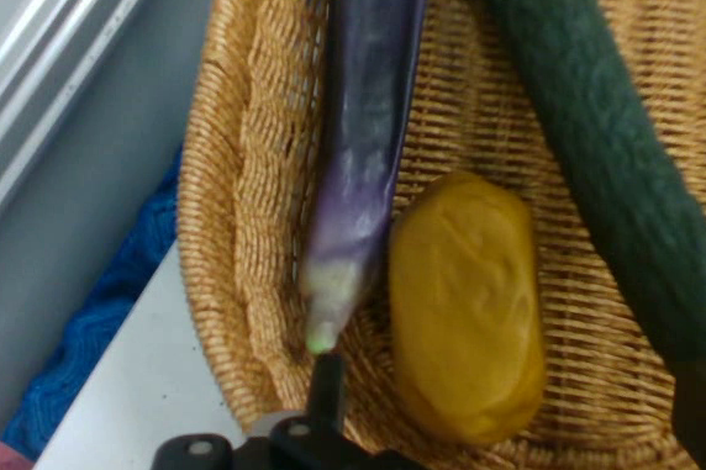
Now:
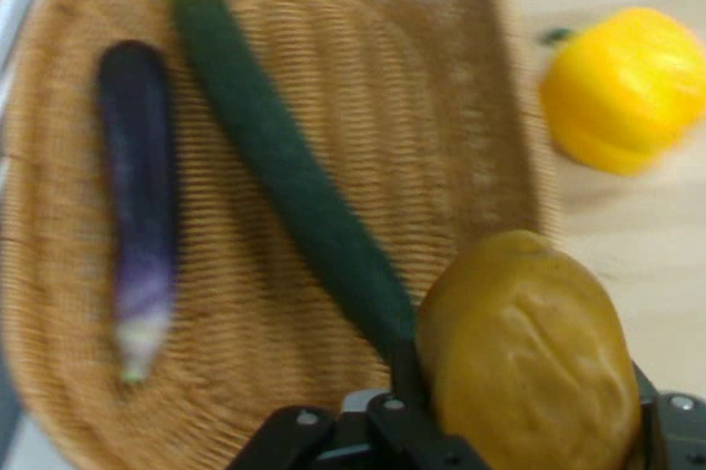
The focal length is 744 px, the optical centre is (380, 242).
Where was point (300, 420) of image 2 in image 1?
on the gripper
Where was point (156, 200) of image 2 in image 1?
[400, 72]
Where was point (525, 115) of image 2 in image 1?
out of view
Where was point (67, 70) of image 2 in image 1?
out of view
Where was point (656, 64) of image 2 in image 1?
out of view
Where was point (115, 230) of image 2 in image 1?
[333, 96]
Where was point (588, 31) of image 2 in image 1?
out of view
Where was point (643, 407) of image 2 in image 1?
on the gripper
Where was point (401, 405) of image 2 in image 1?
on the gripper
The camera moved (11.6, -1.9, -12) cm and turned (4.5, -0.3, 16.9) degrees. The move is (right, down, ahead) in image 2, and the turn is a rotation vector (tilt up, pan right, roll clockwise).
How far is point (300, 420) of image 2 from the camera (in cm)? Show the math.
Match in image 1: it moves with the camera, so can't triangulate
Depth ≈ 13.2 cm
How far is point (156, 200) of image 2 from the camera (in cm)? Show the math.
Match in image 1: (400, 72)
Lens distortion: small
Without the rotation = (400, 72) rotated by (-4.5, 0.3, -16.9) degrees = (362, 133)
Shift in x = 362 - 156 = 206 px
Pixels from centre = 362 - 380 = -18 px
Depth = (focal length × move right - pixels from centre × move ahead) / shift = (744 × 11.6 - (-18) × (-12)) / 206 = (8630.4 - 216) / 206 = 8414.4 / 206 = 40.8 cm
